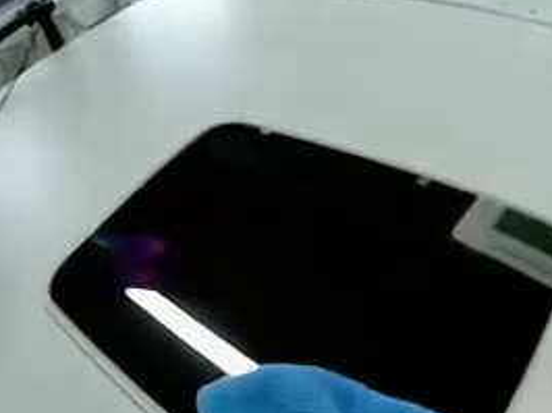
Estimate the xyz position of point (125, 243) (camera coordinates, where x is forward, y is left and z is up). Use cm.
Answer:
(22.9, 8.2, -1.8)

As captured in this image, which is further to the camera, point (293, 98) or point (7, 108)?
point (7, 108)

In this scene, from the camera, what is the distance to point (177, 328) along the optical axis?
0.178m

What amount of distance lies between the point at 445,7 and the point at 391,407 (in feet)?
1.442

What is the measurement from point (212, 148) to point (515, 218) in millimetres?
181

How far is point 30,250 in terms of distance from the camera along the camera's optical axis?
0.261 m

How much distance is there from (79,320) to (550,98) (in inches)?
12.61

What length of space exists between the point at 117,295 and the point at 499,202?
18.8 cm

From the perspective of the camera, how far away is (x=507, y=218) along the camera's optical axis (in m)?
0.179

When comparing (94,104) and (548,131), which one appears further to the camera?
(94,104)

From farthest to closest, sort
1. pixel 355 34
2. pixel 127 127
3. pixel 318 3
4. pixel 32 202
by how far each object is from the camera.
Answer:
pixel 318 3 > pixel 355 34 > pixel 127 127 > pixel 32 202

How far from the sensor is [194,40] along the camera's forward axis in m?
0.478

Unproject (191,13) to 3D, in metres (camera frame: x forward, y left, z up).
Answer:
(0.594, 0.126, 0.287)

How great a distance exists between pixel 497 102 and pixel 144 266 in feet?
0.779

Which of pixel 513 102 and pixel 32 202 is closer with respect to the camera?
pixel 513 102

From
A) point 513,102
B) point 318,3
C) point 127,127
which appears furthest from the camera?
point 318,3

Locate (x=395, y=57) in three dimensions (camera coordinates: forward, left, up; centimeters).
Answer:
(33.4, -9.2, 12.5)

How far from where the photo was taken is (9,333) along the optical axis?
0.211 m

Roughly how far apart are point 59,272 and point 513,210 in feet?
0.787

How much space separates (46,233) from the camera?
269mm

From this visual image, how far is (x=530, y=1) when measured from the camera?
42.3 cm

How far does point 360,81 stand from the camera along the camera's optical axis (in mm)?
311

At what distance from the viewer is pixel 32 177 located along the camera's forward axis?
13.38 inches
